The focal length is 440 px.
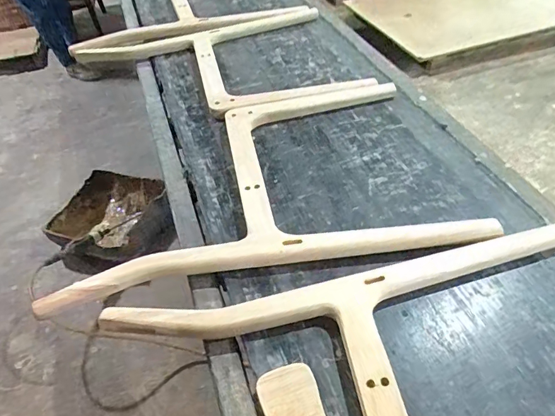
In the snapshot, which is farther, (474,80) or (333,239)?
(474,80)

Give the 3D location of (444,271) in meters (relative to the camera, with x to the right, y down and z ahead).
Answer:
(0.270, 0.103, 0.715)

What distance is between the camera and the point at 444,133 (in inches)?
39.38

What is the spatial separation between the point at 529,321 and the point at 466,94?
1972mm

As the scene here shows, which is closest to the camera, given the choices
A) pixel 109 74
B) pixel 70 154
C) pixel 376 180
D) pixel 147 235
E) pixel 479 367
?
pixel 479 367

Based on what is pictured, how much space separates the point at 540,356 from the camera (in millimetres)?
625

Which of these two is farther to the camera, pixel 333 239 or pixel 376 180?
pixel 376 180

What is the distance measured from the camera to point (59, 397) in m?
1.360

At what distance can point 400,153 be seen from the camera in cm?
96.5

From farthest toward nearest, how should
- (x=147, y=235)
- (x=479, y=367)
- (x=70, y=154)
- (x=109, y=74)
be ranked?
(x=109, y=74) > (x=70, y=154) > (x=147, y=235) > (x=479, y=367)

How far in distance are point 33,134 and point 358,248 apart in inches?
80.49

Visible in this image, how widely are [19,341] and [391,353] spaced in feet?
4.528

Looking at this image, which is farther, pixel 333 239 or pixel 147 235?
pixel 147 235

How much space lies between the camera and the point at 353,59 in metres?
1.246

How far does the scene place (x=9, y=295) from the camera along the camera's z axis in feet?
5.339

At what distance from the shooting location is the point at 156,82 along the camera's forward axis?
130.4 cm

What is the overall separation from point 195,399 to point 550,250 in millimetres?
1053

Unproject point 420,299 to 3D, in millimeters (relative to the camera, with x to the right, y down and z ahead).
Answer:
(230, 146, 711)

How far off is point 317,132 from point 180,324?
57.2cm

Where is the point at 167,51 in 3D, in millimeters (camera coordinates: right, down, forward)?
(-345, -492, 1394)

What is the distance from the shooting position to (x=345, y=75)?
1.220 metres

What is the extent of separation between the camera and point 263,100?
1.109m

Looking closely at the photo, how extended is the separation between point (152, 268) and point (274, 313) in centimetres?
22.6
